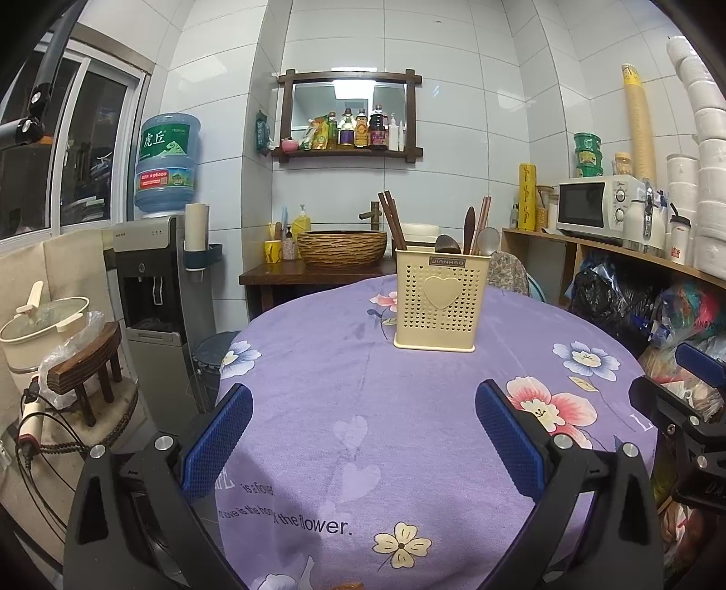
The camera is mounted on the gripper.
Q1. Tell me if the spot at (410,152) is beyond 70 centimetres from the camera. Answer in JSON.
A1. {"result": true}

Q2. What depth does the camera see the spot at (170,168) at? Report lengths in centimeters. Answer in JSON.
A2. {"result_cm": 73.3}

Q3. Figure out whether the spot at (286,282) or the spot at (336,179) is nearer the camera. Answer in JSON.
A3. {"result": "spot at (286,282)"}

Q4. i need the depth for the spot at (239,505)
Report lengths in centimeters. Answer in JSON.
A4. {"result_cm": 16.2}

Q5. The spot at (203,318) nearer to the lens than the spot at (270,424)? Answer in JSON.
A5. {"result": false}

